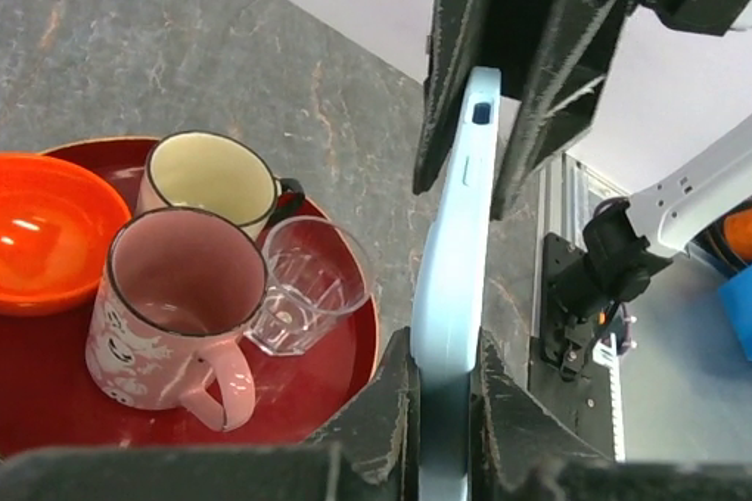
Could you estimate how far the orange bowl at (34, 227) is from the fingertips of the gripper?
About 35.9 cm.

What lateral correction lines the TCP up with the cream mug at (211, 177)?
17.8 cm left.

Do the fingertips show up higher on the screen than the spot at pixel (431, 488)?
Yep.

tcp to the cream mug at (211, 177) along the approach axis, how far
About 24.2 cm.

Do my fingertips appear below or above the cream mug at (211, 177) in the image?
Below.

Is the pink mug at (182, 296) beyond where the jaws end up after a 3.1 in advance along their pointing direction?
Yep.

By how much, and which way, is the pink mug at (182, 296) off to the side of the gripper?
18.0 cm left.

